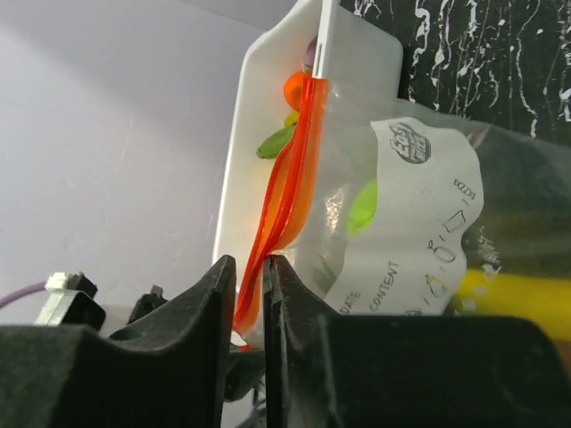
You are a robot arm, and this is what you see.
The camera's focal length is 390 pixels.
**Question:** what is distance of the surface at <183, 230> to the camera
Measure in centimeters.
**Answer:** ~76.9 cm

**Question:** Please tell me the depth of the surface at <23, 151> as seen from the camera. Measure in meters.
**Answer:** ~0.658 m

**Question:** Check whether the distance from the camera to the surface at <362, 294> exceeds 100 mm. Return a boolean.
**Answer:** true

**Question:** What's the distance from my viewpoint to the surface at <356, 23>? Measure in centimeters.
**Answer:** ~47.7 cm

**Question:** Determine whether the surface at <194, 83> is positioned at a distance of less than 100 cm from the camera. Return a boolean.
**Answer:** true

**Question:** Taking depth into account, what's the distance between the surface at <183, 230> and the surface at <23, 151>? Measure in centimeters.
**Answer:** ~31.4 cm

